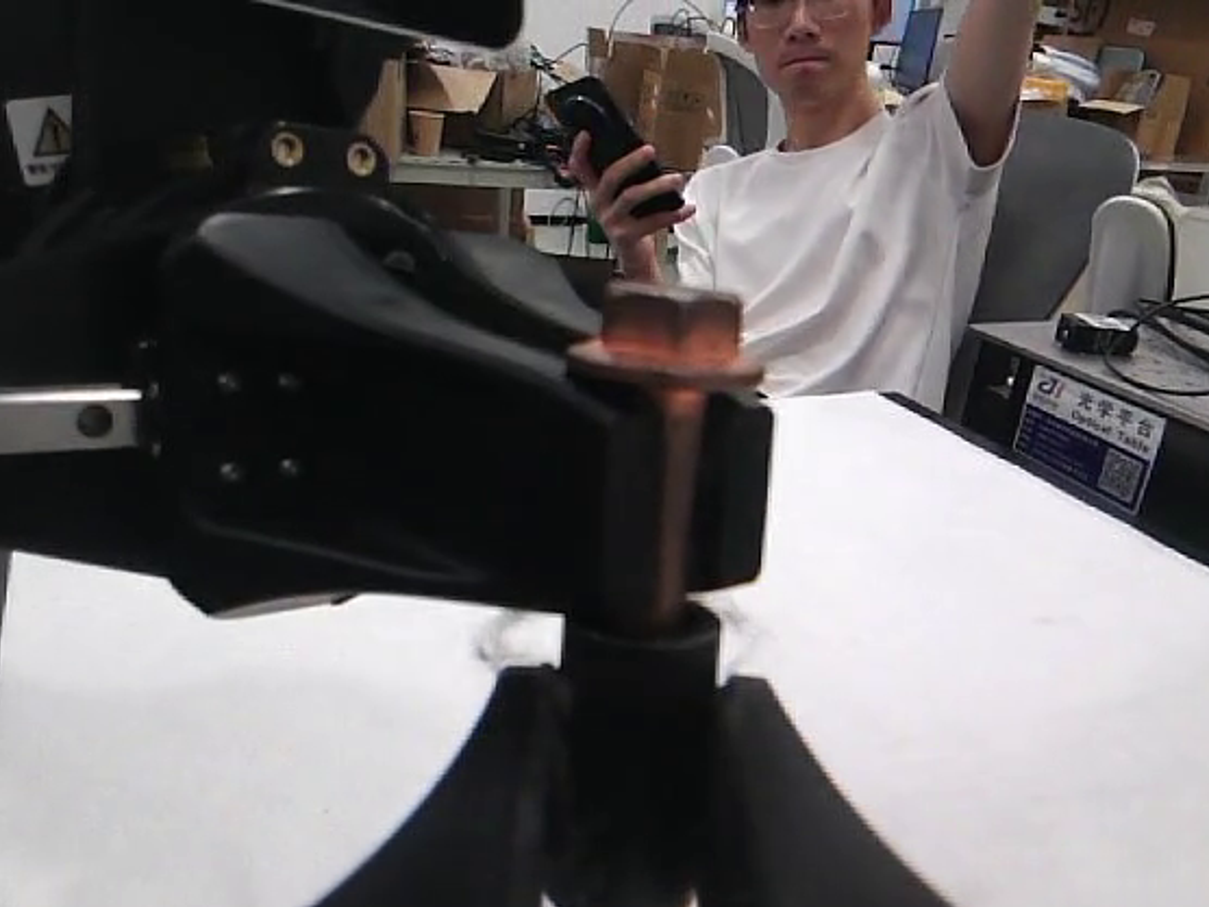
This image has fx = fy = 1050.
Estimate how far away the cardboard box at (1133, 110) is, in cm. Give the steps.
True size ≈ 21.6 cm
Opposite edges: (1091, 102), (1183, 120)
Apparent size = √((1183 − 1091)² + (120 − 102)²) = 94 px
Distance = focal length × true size / apparent size = 1050 × 21.6 / 94 = 241.3 cm
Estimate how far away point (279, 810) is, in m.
0.354
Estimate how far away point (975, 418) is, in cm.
81.1
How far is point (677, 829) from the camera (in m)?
0.115
